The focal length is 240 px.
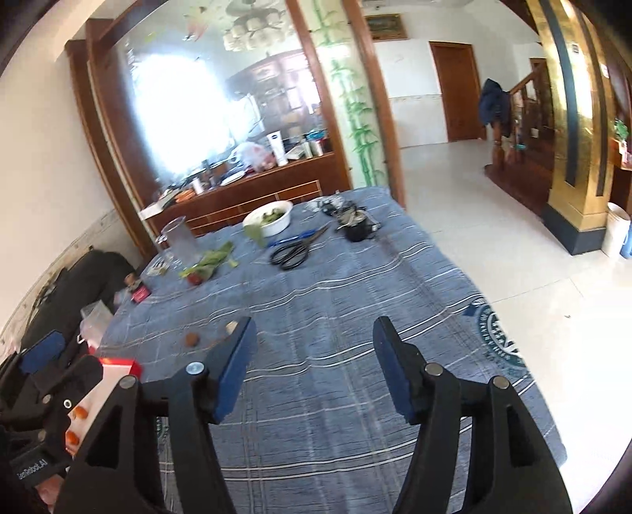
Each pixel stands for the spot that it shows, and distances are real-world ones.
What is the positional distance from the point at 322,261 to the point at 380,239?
12.9 cm

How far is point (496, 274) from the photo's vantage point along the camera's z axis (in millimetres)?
1202

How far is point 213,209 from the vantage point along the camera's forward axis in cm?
111.1

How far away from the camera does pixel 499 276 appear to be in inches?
46.42

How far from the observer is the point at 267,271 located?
0.52m

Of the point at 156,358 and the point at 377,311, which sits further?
the point at 156,358

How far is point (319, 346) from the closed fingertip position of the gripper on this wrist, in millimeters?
218

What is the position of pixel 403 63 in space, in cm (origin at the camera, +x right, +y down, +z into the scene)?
(146.4, -321.5, 278.1)

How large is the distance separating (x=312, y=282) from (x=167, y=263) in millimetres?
545

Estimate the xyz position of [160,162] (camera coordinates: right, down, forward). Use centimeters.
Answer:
(-98.3, -63.2, 124.3)

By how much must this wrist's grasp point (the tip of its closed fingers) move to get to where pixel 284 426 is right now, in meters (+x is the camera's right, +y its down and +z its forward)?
(-0.036, 0.163, 0.113)

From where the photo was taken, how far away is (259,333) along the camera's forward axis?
0.37m

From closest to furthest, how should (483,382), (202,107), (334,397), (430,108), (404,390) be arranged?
(404,390) < (483,382) < (334,397) < (202,107) < (430,108)

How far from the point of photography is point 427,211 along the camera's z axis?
197.7cm

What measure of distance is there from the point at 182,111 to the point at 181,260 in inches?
38.64

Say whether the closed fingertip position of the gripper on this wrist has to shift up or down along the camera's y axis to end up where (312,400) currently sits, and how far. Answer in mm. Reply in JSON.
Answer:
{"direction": "down", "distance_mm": 135}

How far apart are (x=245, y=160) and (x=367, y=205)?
0.72 metres

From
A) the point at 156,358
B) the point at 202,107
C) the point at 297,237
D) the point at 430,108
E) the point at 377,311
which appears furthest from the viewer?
the point at 430,108

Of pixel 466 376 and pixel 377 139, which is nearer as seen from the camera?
pixel 466 376

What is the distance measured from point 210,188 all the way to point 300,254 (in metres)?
0.81

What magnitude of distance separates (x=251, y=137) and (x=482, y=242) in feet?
5.46

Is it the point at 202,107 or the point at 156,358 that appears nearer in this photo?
the point at 156,358

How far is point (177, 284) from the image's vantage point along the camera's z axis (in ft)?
1.91

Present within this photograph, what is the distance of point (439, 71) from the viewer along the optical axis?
271.7cm

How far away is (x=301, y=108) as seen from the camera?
100.0 centimetres

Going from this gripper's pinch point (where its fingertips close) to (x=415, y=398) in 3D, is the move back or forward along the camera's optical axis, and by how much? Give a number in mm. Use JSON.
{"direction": "back", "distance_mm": 66}

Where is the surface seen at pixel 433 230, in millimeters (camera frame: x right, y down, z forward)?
(951, -238, 1743)
